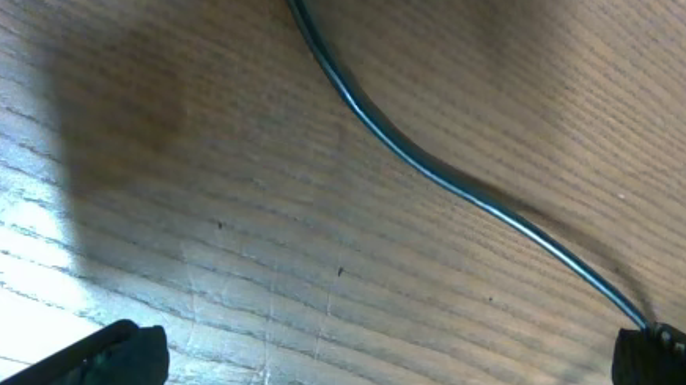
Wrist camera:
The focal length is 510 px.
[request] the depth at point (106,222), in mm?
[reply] about 137 millimeters
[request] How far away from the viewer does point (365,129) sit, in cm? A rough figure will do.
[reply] about 15 centimeters
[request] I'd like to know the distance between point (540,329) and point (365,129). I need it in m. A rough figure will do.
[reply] about 0.10 meters
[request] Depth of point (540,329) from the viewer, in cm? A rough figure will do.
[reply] about 19 centimeters
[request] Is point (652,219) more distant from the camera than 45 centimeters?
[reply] no
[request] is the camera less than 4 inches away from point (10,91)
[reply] no
